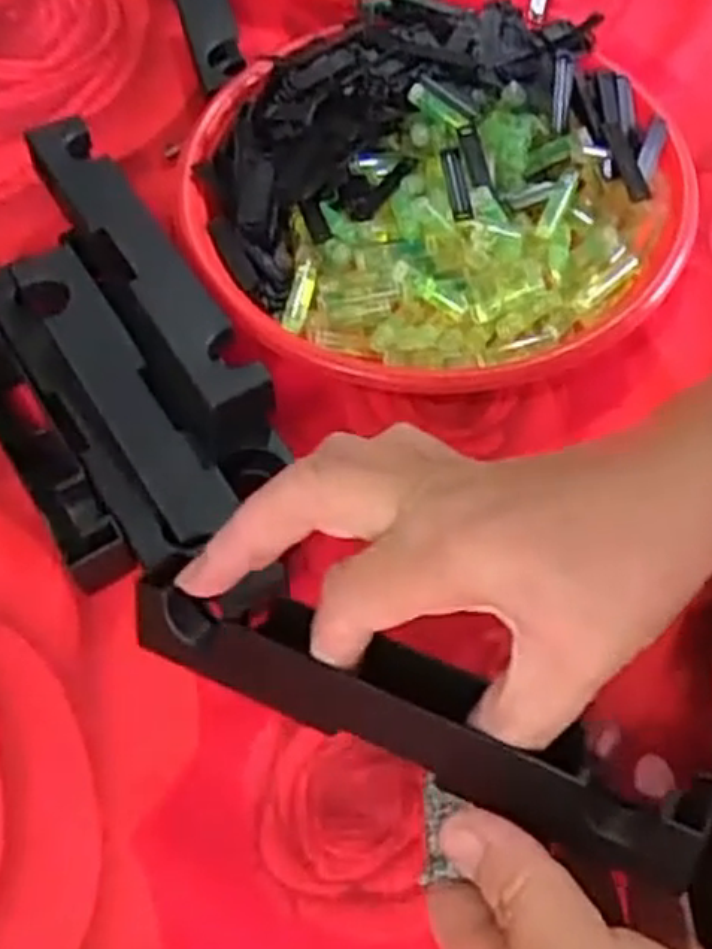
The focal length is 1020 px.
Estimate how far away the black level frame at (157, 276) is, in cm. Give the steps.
Edges: (30, 131), (273, 471)
Physical size ≈ 18.9 cm
Apparent size = √((273 − 30)² + (471 − 131)²) = 418 px
Depth = focal length × physical size / apparent size = 1020 × 18.9 / 418 = 46.1 cm
